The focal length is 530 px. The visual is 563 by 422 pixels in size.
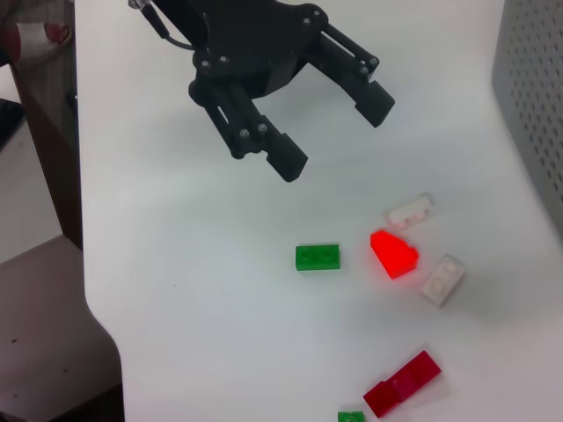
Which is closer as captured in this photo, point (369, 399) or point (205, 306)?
point (369, 399)

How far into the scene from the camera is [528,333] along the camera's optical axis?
34.1cm

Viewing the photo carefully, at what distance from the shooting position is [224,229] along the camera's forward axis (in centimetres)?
41.4

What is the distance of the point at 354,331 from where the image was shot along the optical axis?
35.8 cm

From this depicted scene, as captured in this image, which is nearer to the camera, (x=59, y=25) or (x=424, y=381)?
(x=424, y=381)

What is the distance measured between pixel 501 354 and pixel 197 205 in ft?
0.805

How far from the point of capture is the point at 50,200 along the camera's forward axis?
72.3 cm

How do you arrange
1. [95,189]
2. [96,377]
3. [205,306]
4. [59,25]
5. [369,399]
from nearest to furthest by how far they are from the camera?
1. [369,399]
2. [205,306]
3. [95,189]
4. [96,377]
5. [59,25]

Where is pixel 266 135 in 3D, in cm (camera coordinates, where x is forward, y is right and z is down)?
(29.5, -1.1, -4.4)

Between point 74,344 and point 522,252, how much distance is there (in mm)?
750

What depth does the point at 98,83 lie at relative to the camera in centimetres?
51.6

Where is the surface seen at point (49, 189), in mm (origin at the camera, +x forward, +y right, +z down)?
(742, -327, -34)

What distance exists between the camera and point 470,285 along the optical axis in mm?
362

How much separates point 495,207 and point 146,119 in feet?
0.999

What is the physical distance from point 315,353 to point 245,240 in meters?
0.102

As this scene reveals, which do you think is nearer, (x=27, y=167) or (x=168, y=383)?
(x=168, y=383)

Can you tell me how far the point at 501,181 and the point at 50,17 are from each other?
70.43 inches

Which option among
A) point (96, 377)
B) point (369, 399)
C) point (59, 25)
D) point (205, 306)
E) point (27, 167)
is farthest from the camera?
point (59, 25)

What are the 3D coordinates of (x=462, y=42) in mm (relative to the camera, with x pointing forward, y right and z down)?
(470, 153, -150)

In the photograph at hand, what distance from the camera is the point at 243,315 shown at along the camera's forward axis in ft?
1.236

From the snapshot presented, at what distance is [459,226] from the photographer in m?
0.385

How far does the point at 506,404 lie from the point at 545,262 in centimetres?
10.1

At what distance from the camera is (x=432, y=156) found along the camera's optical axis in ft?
1.368
